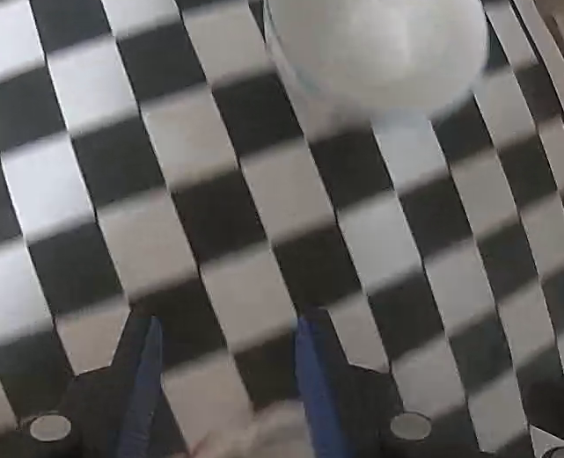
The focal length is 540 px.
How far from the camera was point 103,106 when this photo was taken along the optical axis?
0.869ft

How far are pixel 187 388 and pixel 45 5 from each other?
221 mm

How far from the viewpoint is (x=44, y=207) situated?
0.834 ft

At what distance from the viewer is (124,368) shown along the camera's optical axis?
0.103 meters

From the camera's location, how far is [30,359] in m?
0.248

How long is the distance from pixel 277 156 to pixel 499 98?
0.160 metres

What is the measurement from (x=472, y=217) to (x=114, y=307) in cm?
21.3

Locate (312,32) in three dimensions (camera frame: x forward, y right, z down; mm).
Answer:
(280, 18, -106)

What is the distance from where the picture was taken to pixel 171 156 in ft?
0.895

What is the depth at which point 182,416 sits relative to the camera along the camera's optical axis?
26.6 centimetres

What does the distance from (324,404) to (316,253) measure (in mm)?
199

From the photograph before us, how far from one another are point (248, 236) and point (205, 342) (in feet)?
0.195

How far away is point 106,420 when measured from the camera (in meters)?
0.088

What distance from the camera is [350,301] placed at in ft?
0.959

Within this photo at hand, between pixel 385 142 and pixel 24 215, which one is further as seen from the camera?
pixel 385 142

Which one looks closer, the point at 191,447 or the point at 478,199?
the point at 191,447

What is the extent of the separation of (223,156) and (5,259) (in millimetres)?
125

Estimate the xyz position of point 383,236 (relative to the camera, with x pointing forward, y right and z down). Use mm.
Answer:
(301, 57, 5)

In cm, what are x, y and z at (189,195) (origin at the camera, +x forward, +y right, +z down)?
(27.4, -4.7, -1.7)

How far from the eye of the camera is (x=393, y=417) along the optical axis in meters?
0.085

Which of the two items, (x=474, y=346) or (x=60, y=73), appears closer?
(x=60, y=73)
